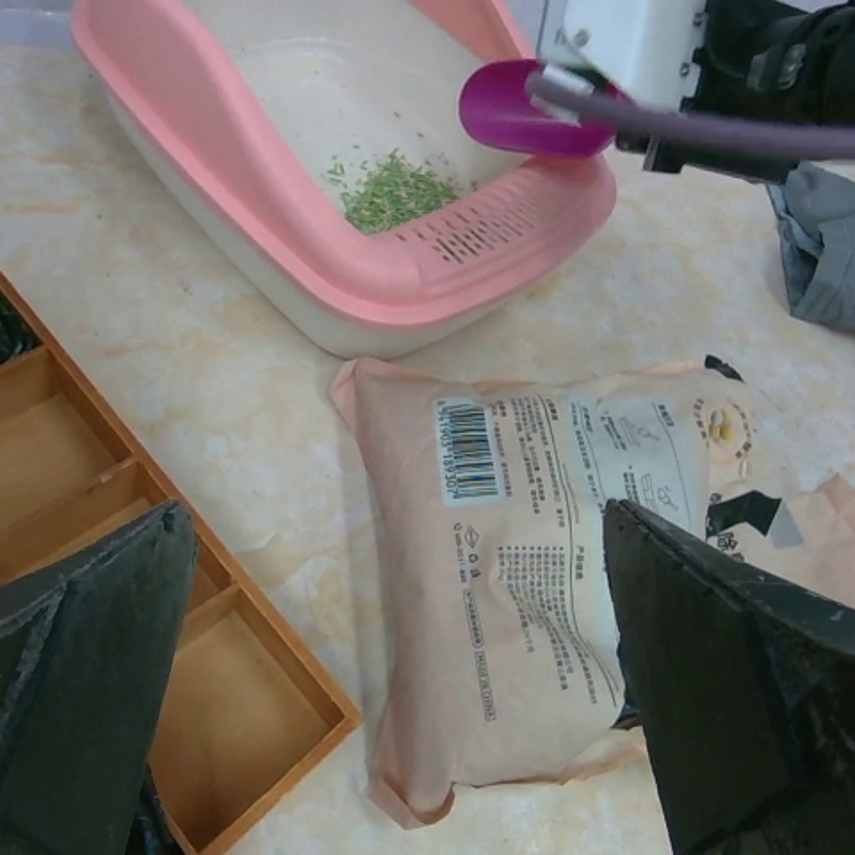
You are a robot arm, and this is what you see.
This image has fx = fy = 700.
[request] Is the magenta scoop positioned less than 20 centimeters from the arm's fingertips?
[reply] no
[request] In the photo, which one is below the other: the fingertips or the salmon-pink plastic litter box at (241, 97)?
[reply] the fingertips
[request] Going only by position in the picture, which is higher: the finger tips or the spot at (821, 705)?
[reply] the finger tips
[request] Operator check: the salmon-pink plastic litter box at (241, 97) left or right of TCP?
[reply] left
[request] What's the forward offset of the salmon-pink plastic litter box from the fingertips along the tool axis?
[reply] 30.5 centimeters
